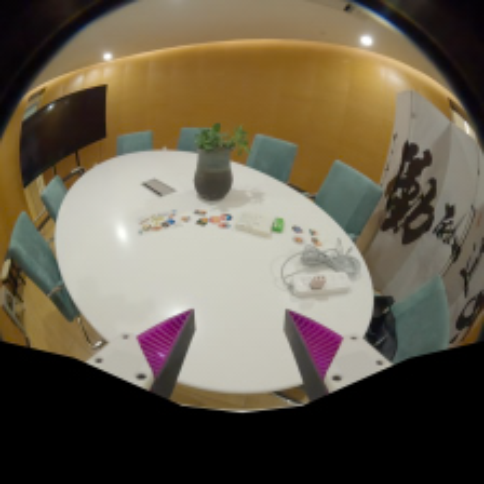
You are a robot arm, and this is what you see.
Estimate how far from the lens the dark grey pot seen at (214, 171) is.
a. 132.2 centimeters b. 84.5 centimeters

b

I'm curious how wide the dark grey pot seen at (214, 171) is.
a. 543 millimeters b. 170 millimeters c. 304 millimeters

b

